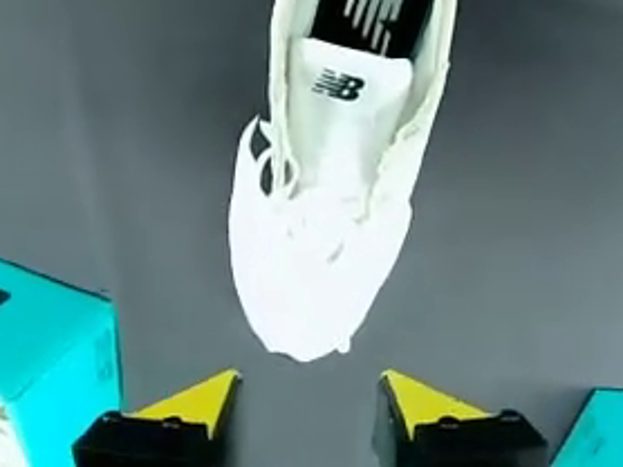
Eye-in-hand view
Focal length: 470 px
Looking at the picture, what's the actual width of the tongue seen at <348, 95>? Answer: In reality, the tongue seen at <348, 95> is 48 mm wide.
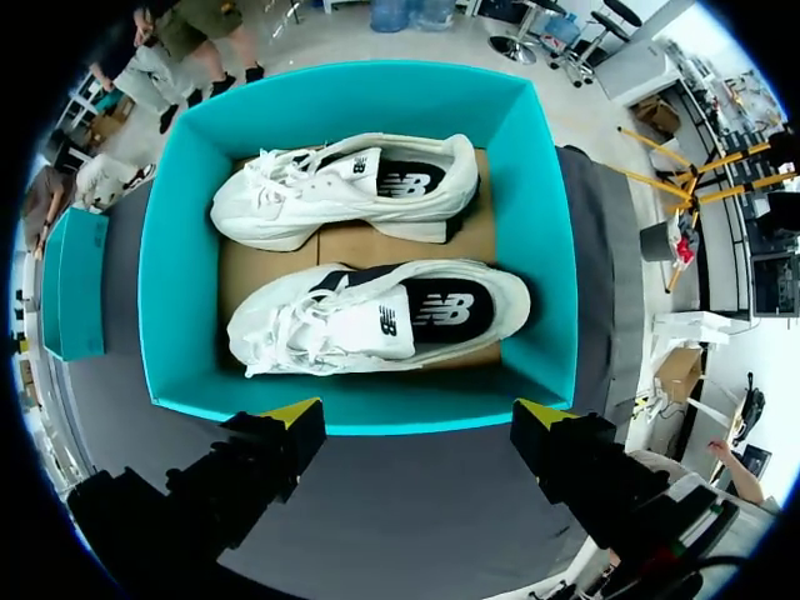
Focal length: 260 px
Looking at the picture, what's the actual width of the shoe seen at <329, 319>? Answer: In reality, the shoe seen at <329, 319> is 83 mm wide.
